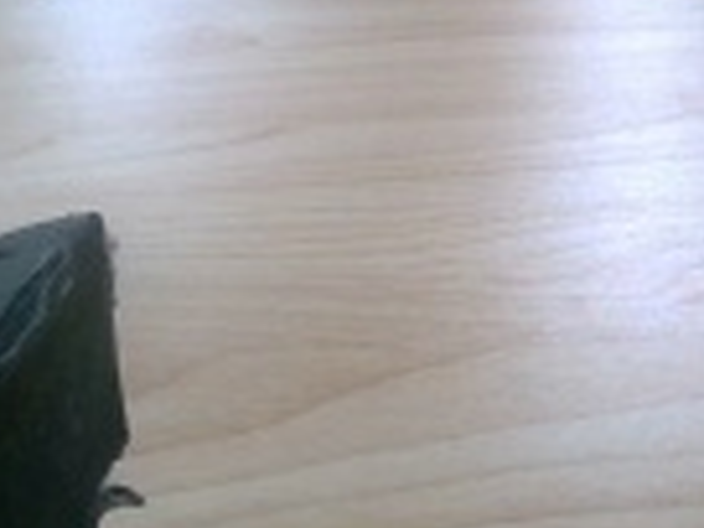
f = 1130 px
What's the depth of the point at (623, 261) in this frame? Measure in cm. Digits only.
23.9

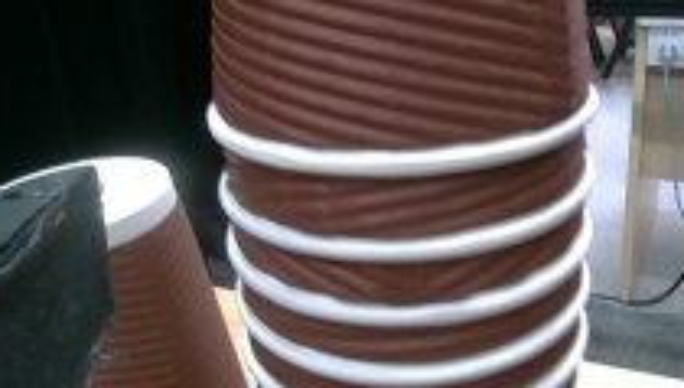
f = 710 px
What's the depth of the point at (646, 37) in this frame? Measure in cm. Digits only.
143.7

